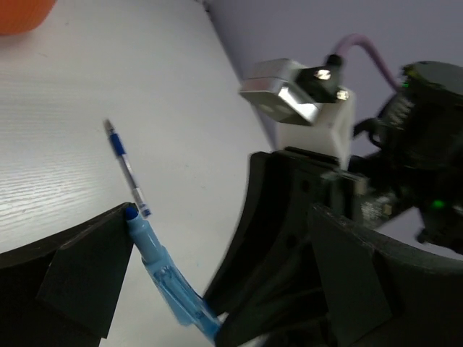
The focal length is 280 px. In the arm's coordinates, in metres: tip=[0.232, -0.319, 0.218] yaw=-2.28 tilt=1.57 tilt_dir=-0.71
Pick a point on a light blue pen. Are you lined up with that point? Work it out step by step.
Light blue pen: at (190, 310)
Going straight down, the gripper lands at: (68, 291)
Gap right in the image ≈ 0.015 m
Gap up in the image ≈ -0.042 m
Image right, in the arm's axes = (cos(yaw), sin(yaw)) = (cos(-2.28), sin(-2.28)) = (-0.651, -0.759)
Image up, in the arm's axes = (-sin(yaw), cos(yaw)) = (0.759, -0.651)
Move = gap right × image right + gap up × image up = 0.015 × (-0.651, -0.759) + (-0.042) × (0.759, -0.651) = (-0.042, 0.016) m
Goal = tip + move = (0.232, -0.319) + (-0.042, 0.016) = (0.190, -0.303) m
Distance to move = √((-0.042)² + 0.016²) = 0.045 m
Lined up (within 0.02 m)? 0.045 ≥ 0.02, so no
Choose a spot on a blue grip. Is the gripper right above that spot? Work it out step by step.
Blue grip: at (114, 140)
Going straight down, the gripper lands at: (68, 291)
Gap right in the image ≈ -0.013 m, after correcting for the viewing angle (in raw pixels, the point is right of the landing spot)
Gap up in the image ≈ 0.179 m
Image right, in the arm's axes = (cos(yaw), sin(yaw)) = (cos(-2.28), sin(-2.28)) = (-0.651, -0.759)
Image up, in the arm's axes = (-sin(yaw), cos(yaw)) = (0.759, -0.651)
Move = gap right × image right + gap up × image up = -0.013 × (-0.651, -0.759) + 0.179 × (0.759, -0.651) = (0.144, -0.107) m
Goal = tip + move = (0.232, -0.319) + (0.144, -0.107) = (0.376, -0.426) m
Distance to move = √(0.144² + (-0.107)²) = 0.179 m
Lined up (within 0.02 m)? 0.179 ≥ 0.02, so no
